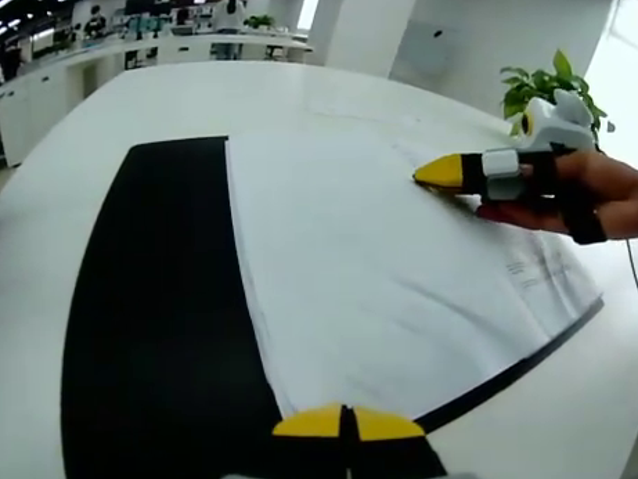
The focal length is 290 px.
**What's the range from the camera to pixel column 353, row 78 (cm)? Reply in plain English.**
Looking through the camera, pixel column 353, row 78 is about 82.7 cm away.

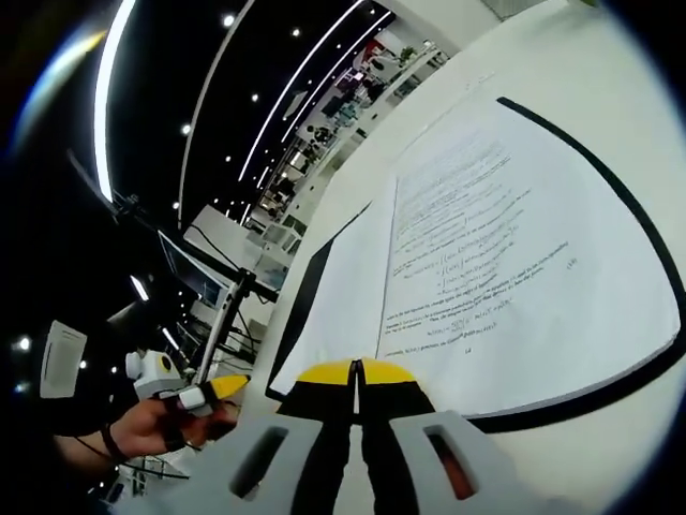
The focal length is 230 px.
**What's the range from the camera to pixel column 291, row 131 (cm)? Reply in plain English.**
Looking through the camera, pixel column 291, row 131 is about 529.3 cm away.

